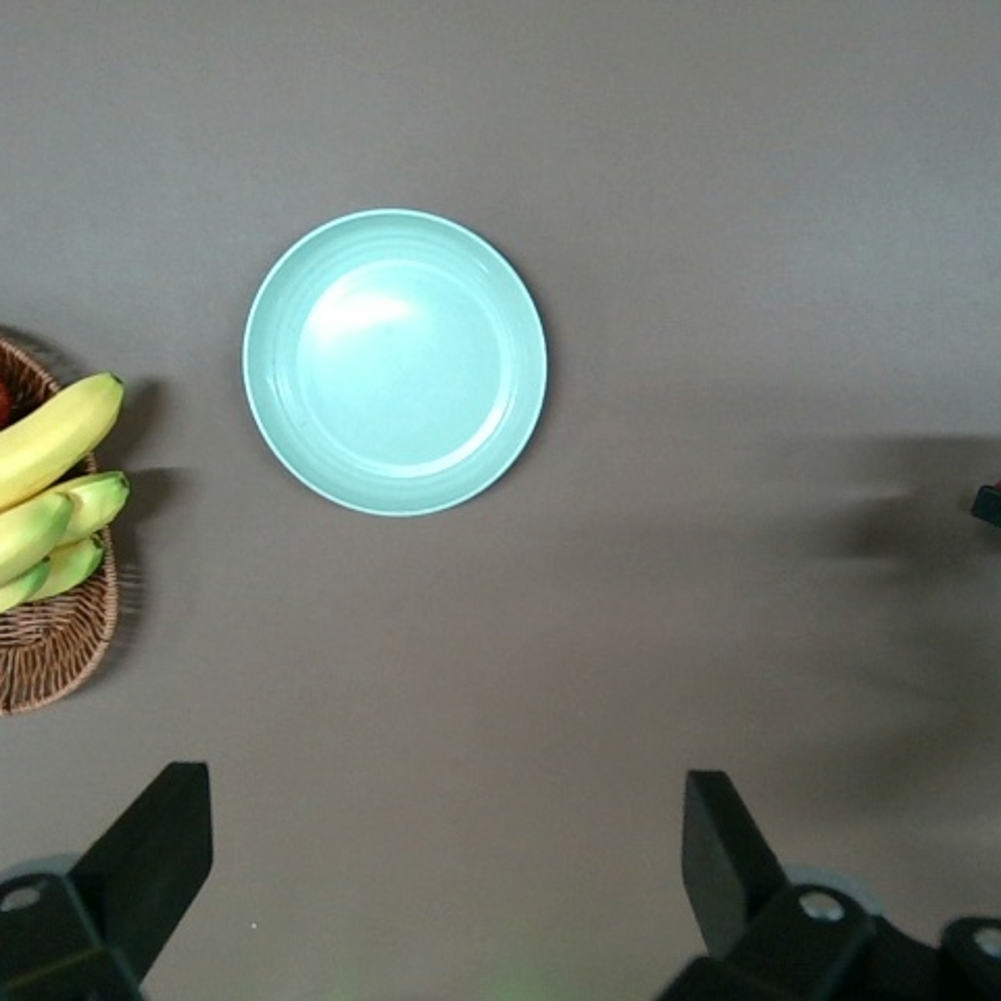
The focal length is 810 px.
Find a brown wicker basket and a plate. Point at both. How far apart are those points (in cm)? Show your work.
Brown wicker basket: pixel (3, 666), depth ≈ 58.7 cm
Plate: pixel (393, 349), depth ≈ 54.3 cm
Offset in the image plane ≈ 36.7 cm
Depth offset = 58.7 − 54.3 = 4.4 cm
Total distance = √(offset in the image plane² + depth offset²) = √(36.7² + 4.4²) = 37.0 cm
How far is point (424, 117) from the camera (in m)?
0.514
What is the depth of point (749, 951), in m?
0.095
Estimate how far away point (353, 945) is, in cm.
65.9
